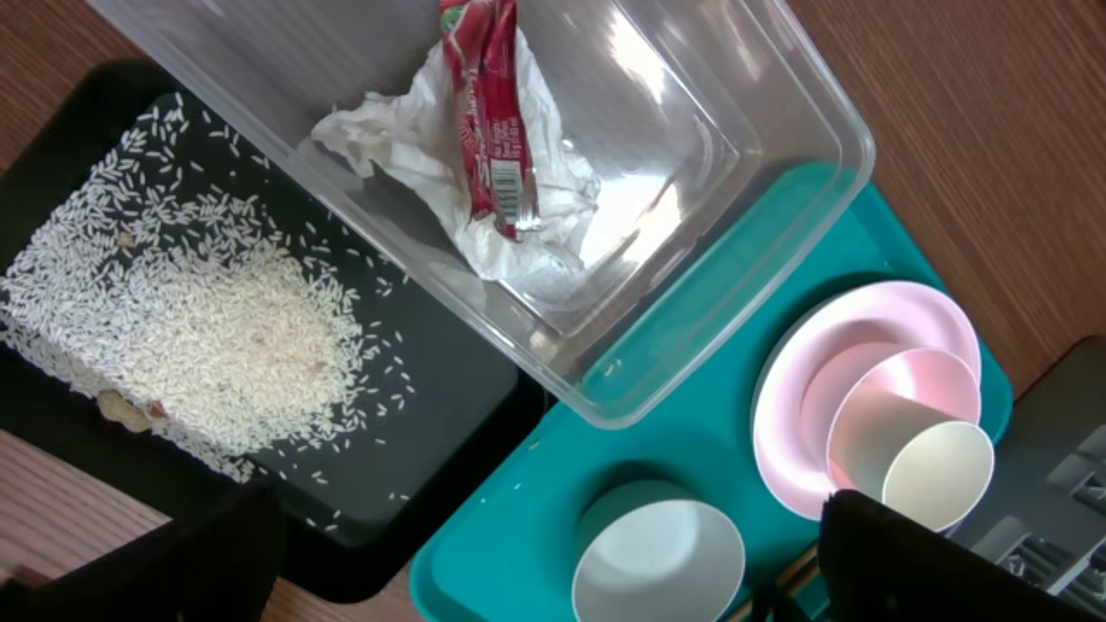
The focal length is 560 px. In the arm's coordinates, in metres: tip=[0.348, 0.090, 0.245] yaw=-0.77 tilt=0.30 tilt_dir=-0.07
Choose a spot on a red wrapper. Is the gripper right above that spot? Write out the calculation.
Red wrapper: pixel (502, 135)
Spot straight below the gripper: (461, 272)
Error right in the image ~ 0.022 m
Error up in the image ~ 0.070 m
Image right, in the arm's axes = (cos(yaw), sin(yaw)) = (cos(-0.77), sin(-0.77)) = (0.718, -0.696)
Image up, in the arm's axes = (-sin(yaw), cos(yaw)) = (0.696, 0.718)
Move = error right * image right + error up * image up = 0.022 * (0.718, -0.696) + 0.070 * (0.696, 0.718) = (0.065, 0.035) m
Target = tip + move = (0.348, 0.090) + (0.065, 0.035) = (0.413, 0.125) m
Distance to move = sqrt(0.065**2 + 0.035**2) = 0.074 m
Lined up (within 0.02 m)? 0.074 >= 0.02, so no
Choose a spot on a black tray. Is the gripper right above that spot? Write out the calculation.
Black tray: pixel (458, 431)
Spot straight below the gripper: (461, 272)
Error right in the image ~ -0.003 m
Error up in the image ~ -0.110 m
Image right, in the arm's axes = (cos(yaw), sin(yaw)) = (cos(-0.77), sin(-0.77)) = (0.718, -0.696)
Image up, in the arm's axes = (-sin(yaw), cos(yaw)) = (0.696, 0.718)
Move = error right * image right + error up * image up = -0.003 * (0.718, -0.696) + (-0.110) * (0.696, 0.718) = (-0.079, -0.077) m
Target = tip + move = (0.348, 0.090) + (-0.079, -0.077) = (0.269, 0.013) m
Distance to move = sqrt((-0.079)**2 + (-0.077)**2) = 0.110 m
Lined up (within 0.02 m)? 0.110 >= 0.02, so no
